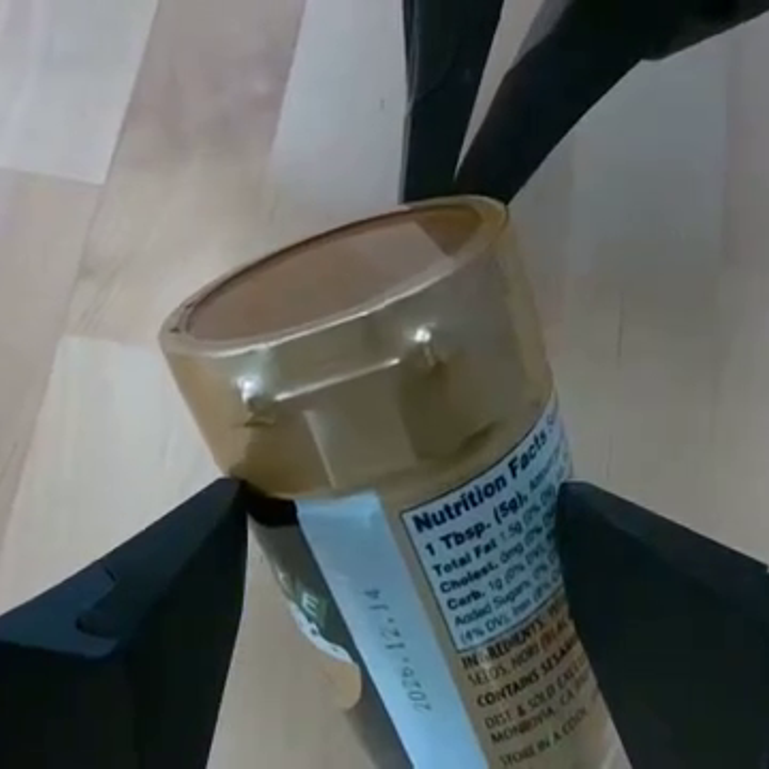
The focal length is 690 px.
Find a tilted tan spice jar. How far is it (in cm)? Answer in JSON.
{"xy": [391, 460], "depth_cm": 8.9}
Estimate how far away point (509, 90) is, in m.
0.122
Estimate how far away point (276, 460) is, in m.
0.093
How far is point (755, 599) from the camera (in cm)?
6.7
